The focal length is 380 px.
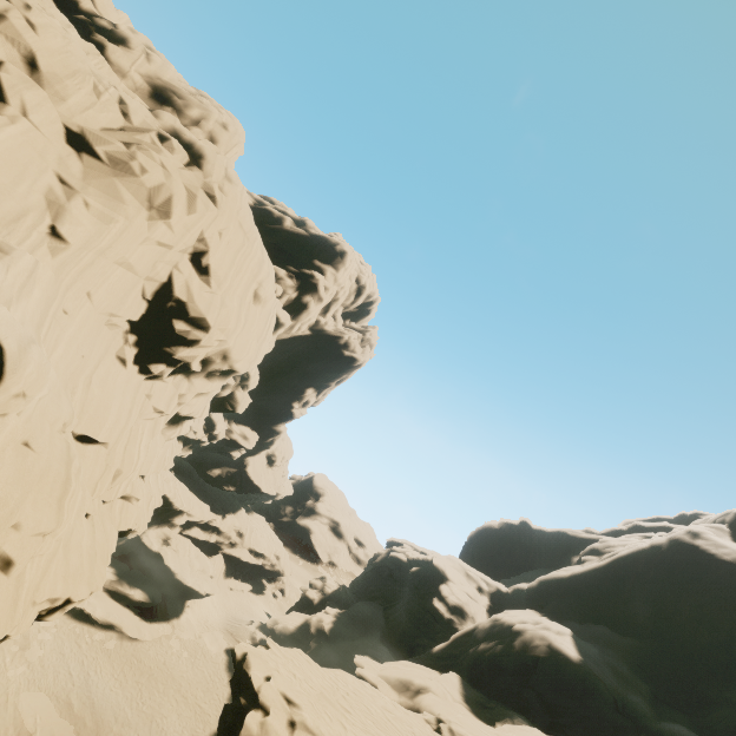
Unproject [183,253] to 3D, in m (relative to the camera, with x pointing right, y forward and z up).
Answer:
(-8.98, 18.29, 5.60)

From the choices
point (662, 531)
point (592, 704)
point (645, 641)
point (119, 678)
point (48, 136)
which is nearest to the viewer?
point (48, 136)

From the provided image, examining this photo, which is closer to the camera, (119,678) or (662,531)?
(119,678)

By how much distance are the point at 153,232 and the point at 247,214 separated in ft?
27.0

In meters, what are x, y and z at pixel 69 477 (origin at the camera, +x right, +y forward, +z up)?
(-7.66, 9.64, -2.79)

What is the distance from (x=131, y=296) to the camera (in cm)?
1617

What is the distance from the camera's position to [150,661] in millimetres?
31707

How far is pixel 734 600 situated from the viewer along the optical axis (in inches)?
1294

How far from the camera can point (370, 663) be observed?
31024 mm

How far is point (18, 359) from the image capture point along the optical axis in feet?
21.6

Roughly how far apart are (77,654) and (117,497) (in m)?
23.1

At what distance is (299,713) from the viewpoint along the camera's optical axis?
12689mm

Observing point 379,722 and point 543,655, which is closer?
point 379,722

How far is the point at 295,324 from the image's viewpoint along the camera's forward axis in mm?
43389

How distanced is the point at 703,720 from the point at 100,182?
165ft

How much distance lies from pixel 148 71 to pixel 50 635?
41.9 metres

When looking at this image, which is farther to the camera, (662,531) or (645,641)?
(662,531)

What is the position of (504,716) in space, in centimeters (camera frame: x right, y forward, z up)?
(937, 2612, -2400)

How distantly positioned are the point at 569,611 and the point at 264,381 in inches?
1671

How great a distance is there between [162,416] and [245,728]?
13757mm

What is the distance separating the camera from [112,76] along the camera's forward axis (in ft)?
73.6

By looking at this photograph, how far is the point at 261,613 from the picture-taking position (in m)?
52.7

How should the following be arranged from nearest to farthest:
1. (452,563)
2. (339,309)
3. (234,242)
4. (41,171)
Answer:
(41,171) < (234,242) < (452,563) < (339,309)
